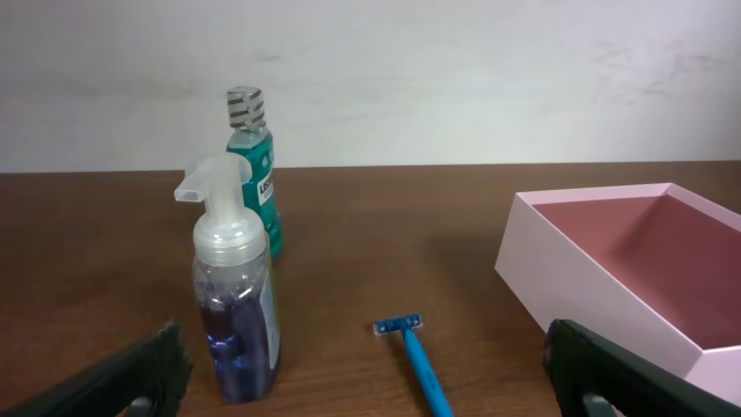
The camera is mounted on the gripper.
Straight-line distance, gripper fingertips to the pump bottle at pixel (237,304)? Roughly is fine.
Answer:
15 cm
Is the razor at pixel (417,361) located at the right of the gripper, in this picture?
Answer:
yes
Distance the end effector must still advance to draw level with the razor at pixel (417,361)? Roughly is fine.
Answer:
13 cm
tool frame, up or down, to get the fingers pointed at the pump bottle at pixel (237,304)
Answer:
down
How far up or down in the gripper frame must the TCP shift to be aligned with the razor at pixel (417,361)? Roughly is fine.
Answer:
down: 15 cm
